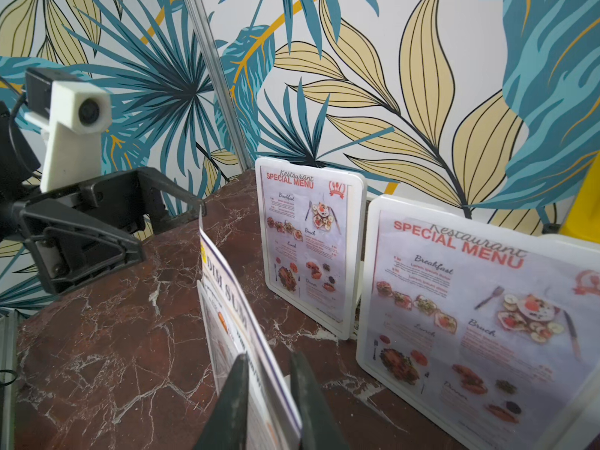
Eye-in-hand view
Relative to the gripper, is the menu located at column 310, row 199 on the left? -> No
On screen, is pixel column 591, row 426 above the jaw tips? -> No.
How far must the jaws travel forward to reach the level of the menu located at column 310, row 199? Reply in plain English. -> About 0.232 m along the axis.
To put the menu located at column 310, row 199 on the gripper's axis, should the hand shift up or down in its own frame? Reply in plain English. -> The gripper should go down.
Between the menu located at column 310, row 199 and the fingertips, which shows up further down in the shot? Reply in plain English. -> The fingertips are further down in the shot.
